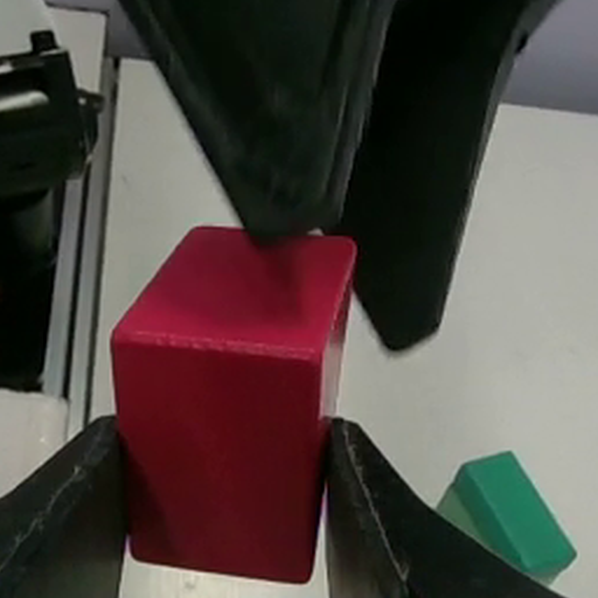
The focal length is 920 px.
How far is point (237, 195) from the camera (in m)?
0.122
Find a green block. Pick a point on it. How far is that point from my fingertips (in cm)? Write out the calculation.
Where the fingertips would meet: at (225, 440), depth ≈ 14.9 cm
Green block: at (508, 512), depth ≈ 42.5 cm
Forward = object depth − fingertip depth = 42.5 − 14.9 = 27.6 cm
Right of the fingertips ≈ 12.0 cm
Down from the fingertips ≈ 6.9 cm
Total distance = √(forward² + right² + down²) = √(27.6² + 12.0² + 6.9²) = 30.9 cm
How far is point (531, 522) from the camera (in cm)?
42.2
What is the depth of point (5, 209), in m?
0.514
